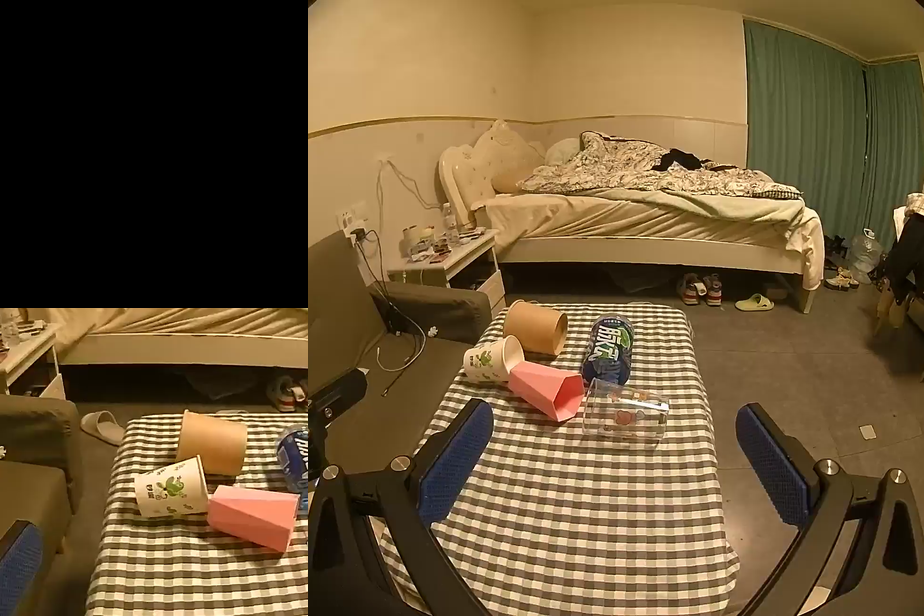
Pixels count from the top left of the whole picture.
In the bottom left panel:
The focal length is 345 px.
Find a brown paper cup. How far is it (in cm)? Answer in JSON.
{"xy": [213, 442], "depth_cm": 43.5}
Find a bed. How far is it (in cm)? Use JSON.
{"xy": [223, 312], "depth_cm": 137.2}
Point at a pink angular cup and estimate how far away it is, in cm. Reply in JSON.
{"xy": [254, 517], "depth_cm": 34.9}
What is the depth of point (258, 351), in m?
1.440
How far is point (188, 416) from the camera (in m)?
0.448
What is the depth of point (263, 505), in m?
0.352
